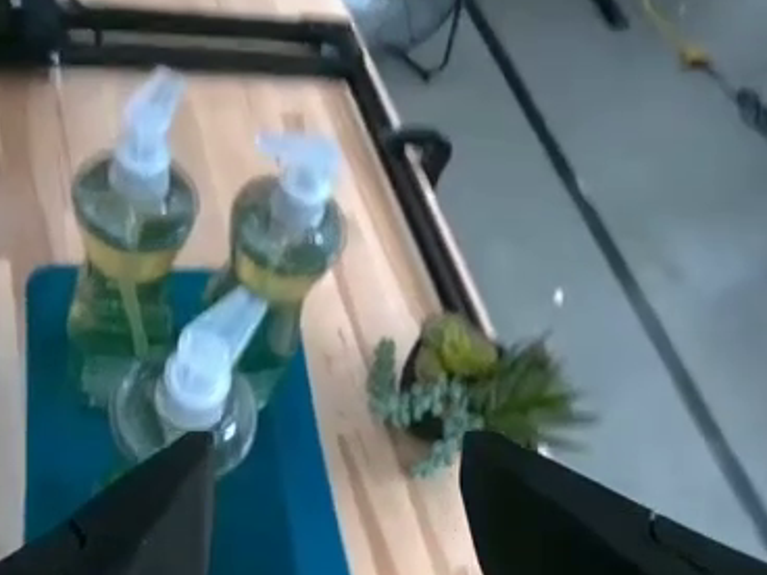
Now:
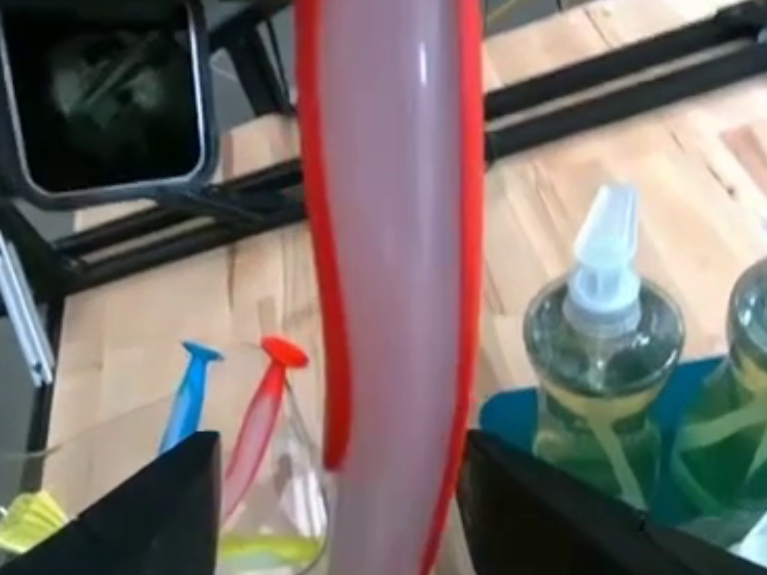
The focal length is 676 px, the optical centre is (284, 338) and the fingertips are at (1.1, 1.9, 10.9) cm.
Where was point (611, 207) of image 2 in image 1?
[161, 87]
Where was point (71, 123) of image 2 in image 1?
out of view
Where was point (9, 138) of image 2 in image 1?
out of view
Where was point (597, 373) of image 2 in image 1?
[128, 229]
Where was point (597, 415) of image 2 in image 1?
[125, 276]
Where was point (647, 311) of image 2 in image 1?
[173, 188]
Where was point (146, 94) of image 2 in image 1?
out of view
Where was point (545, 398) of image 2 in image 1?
[84, 267]
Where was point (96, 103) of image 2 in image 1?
out of view
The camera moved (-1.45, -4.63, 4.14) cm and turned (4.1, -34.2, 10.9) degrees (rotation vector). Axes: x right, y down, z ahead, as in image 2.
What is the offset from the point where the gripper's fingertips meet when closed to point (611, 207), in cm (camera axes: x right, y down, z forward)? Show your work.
In image 1: (161, 87)
Lens distortion: small
Corrected for the turn = (161, 87) rotated by (-4.1, 34.2, -10.9) degrees = (534, 118)
Disparity in y = 118 - 207 = -89 px
Pixels from centre = 118 - 338 = -220 px
Depth = (focal length * move down - pixels from centre * move ahead) / disparity = (676 * (-4.63) - (-220) * 4.14) / (-89) = (-3129.88 - (-910.8)) / (-89) = -2219.08 / (-89) = 24.9 cm
Right of the camera: about 12.2 cm
Down from the camera: about -4.9 cm
Offset = (right, down, depth) - fingertips = (12.2, -4.9, 24.9) - (1.1, 1.9, 10.9) = (11.1, -6.8, 14.0) cm
Between the fingers? no
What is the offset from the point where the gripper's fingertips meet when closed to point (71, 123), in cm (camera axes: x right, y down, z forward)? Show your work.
In image 1: out of view, so can't triangulate
Depth by eye: about 14.8 cm
Right of the camera = (x - centre x) * depth / focal length = (71 - 284) * 14.8 / 676 = -4.7 cm
Down from the camera = (y - centre y) * depth / focal length = (123 - 338) * 14.8 / 676 = -4.7 cm
Offset = (right, down, depth) - fingertips = (-4.7, -4.7, 14.8) - (1.1, 1.9, 10.9) = (-5.8, -6.6, 3.9) cm
Between the fingers? no
